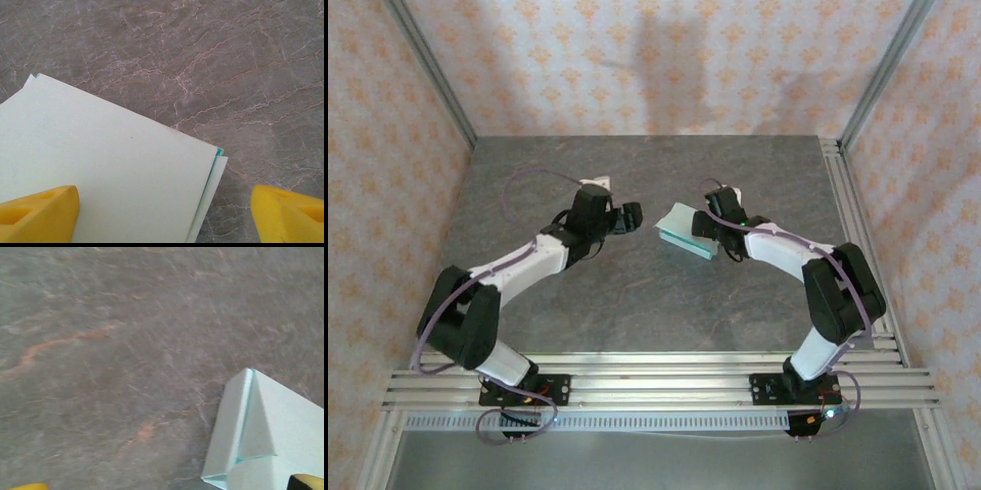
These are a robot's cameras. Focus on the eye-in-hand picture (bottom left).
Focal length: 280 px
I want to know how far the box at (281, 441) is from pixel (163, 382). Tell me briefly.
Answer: Around 11.4 centimeters, point to point.
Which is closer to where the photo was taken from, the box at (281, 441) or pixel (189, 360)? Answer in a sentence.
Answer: I'd say the box at (281, 441).
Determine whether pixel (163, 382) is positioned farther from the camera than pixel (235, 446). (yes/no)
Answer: Yes
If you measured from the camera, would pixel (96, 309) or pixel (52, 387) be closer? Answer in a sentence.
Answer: Pixel (52, 387) is closer to the camera.
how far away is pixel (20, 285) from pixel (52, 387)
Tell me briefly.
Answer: approx 10.0 centimeters
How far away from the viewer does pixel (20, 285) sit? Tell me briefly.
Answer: Maybe 25.0 centimeters.
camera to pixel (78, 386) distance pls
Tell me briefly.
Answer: Depth: 23.1 centimeters.
